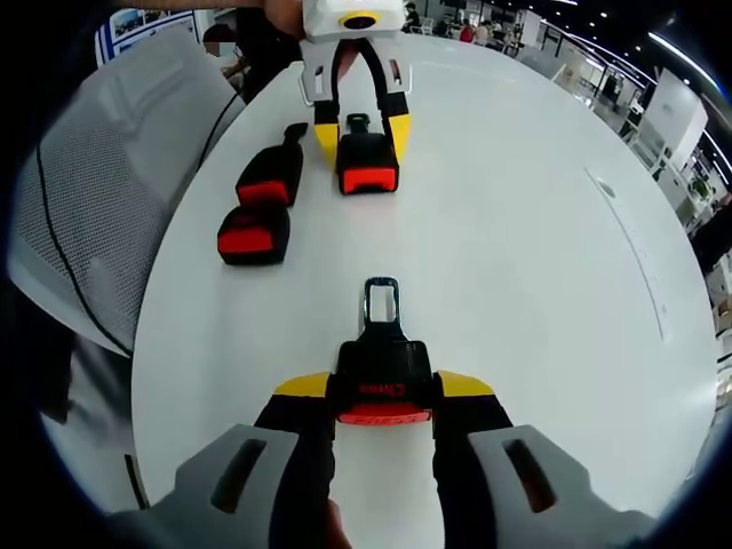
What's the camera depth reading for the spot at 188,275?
The depth is 16.8 centimetres.
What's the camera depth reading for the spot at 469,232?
The depth is 19.0 centimetres.
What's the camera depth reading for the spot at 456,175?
The depth is 22.7 centimetres.
